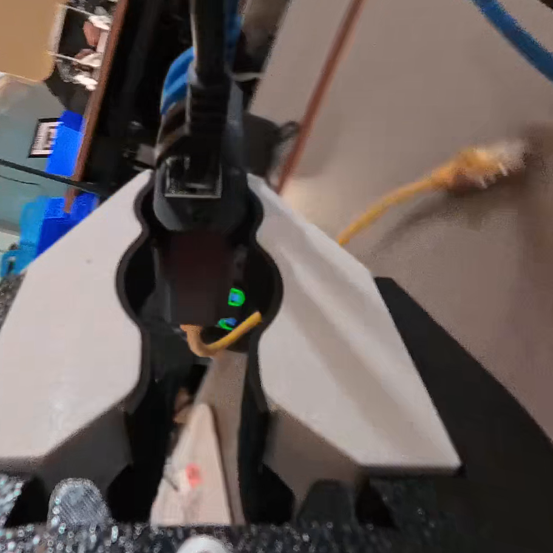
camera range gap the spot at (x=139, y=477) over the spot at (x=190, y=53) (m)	0.190
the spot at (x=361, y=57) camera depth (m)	0.333
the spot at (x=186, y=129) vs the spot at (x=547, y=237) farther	spot at (x=547, y=237)
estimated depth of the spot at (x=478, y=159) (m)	0.210
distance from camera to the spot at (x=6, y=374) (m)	0.069
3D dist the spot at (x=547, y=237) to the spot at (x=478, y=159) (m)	0.042
